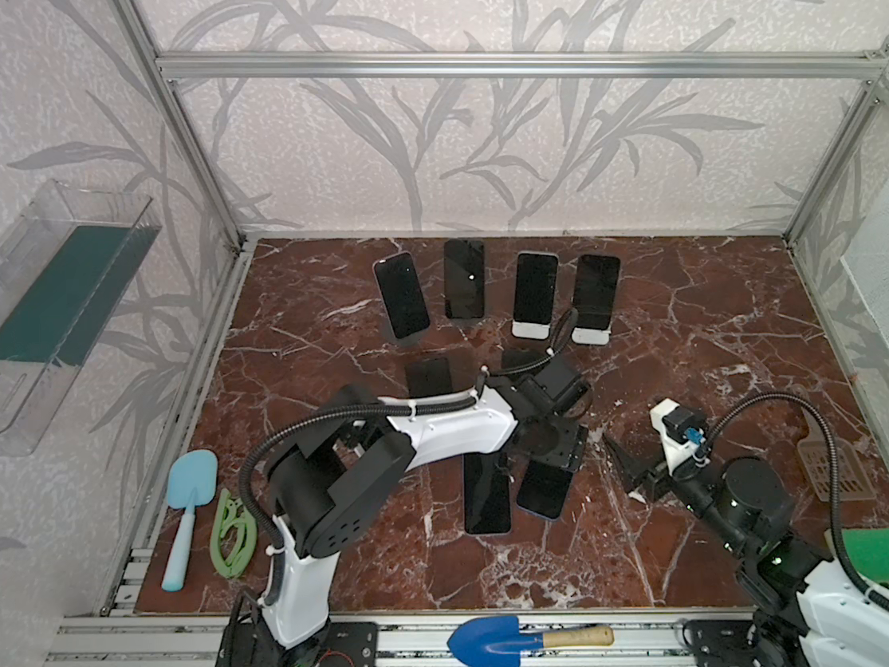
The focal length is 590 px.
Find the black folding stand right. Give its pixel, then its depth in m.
(534, 359), 0.759 m
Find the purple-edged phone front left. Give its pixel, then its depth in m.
(488, 507), 0.872 m
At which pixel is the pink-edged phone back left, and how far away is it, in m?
(405, 305), 1.021 m
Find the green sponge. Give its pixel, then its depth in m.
(884, 554), 0.822 m
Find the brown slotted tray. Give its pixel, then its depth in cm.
(855, 485), 89.9 cm
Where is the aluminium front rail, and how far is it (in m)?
(415, 652), 0.771 m
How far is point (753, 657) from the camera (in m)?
0.746
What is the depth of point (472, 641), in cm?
77.1
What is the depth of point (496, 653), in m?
0.763
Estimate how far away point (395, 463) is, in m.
0.487
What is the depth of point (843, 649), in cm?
60.2
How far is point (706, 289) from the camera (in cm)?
117.0
